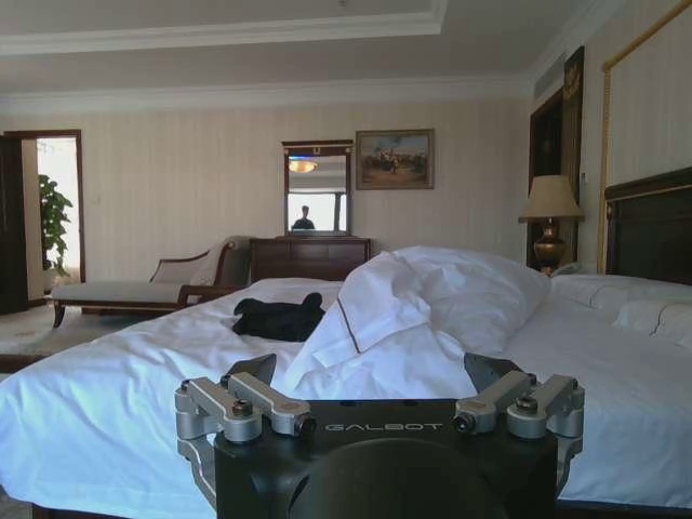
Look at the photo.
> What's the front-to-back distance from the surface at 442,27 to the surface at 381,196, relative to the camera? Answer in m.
1.15
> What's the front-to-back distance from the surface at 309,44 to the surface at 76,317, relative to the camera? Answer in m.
1.11
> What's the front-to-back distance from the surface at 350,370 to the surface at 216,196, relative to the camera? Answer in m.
3.77
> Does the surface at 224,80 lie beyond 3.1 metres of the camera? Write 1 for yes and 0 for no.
1
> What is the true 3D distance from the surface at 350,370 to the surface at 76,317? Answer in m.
4.81
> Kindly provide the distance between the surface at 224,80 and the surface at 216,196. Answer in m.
1.16
